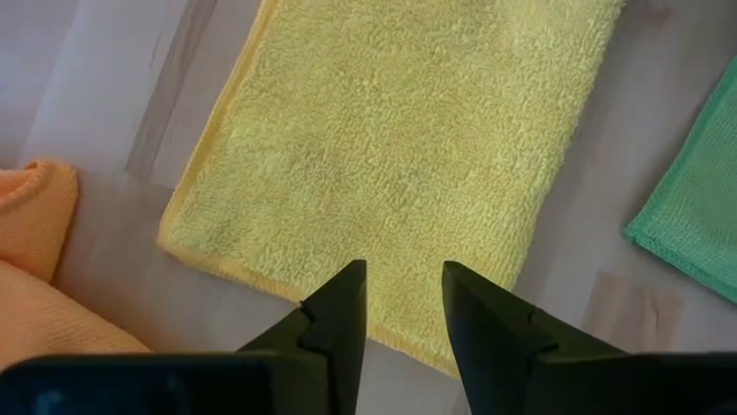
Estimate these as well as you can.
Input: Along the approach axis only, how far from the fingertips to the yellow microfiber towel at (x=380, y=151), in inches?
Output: Approx. 3 inches.
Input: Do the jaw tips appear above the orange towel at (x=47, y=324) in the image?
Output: Yes.
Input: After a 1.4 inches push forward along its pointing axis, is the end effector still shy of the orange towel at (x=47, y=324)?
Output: No.
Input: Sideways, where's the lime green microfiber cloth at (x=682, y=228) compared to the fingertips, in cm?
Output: Right 13 centimetres.
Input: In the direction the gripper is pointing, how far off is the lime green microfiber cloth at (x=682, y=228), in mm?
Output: Approx. 61 millimetres.
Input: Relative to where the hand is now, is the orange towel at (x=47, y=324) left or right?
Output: Left.
